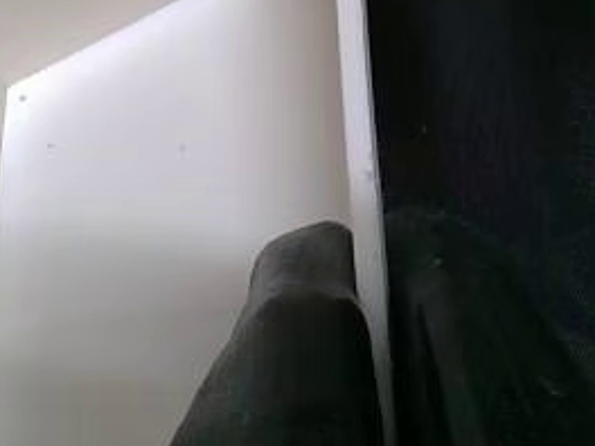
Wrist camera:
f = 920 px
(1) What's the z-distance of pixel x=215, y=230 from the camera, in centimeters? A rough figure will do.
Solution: 13
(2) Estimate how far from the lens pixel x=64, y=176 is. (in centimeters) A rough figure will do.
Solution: 14
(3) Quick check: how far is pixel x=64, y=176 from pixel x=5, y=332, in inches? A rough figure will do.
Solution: 1
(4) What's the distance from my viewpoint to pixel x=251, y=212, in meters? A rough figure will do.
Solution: 0.13
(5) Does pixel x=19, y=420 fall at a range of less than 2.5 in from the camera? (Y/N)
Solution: N
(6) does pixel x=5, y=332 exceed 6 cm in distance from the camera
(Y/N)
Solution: Y
